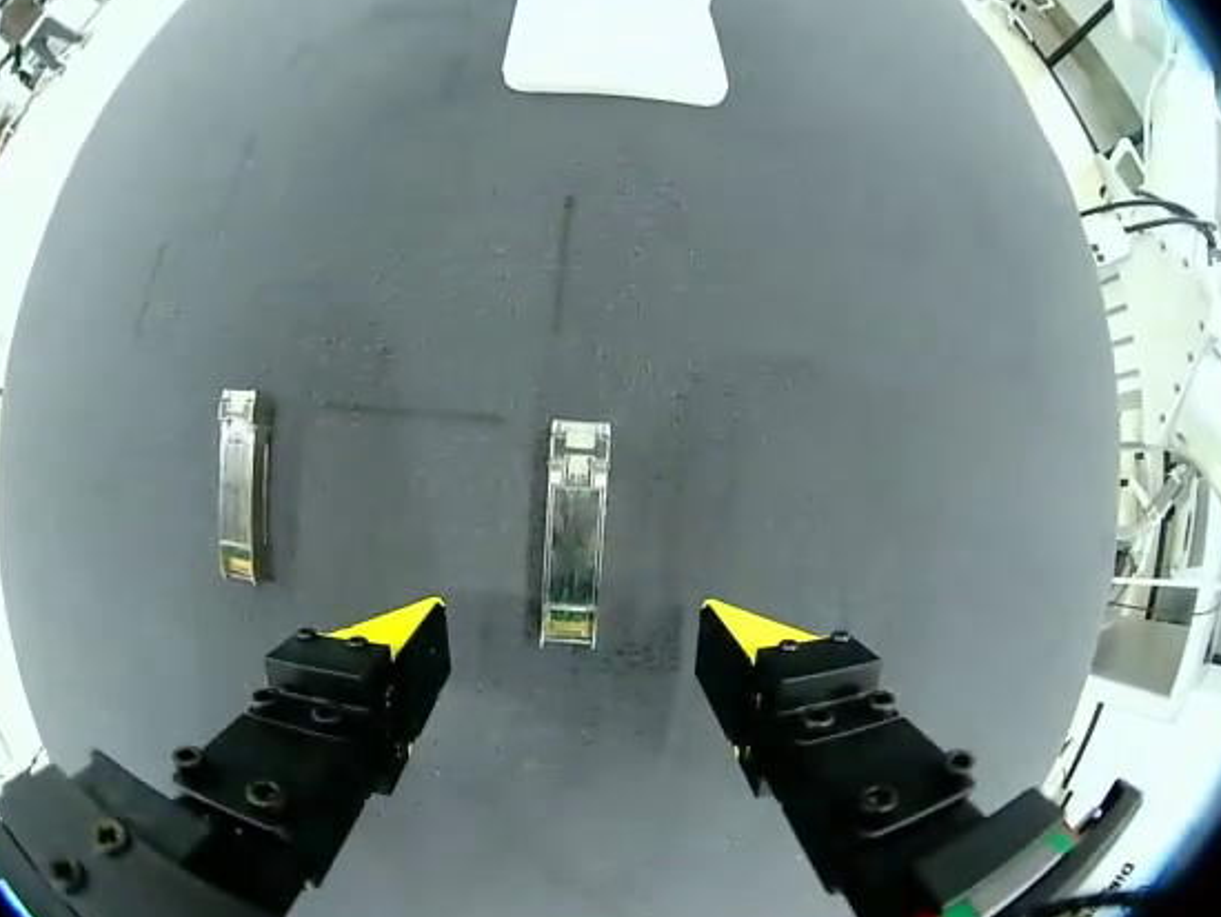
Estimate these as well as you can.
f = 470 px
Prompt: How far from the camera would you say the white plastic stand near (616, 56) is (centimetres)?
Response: Roughly 12.9 cm

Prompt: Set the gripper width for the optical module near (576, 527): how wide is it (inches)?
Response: Roughly 0.6 in

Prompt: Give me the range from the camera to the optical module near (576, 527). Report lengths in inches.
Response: Roughly 4.5 in

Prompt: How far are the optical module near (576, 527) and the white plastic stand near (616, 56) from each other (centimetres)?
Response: Roughly 16.1 cm

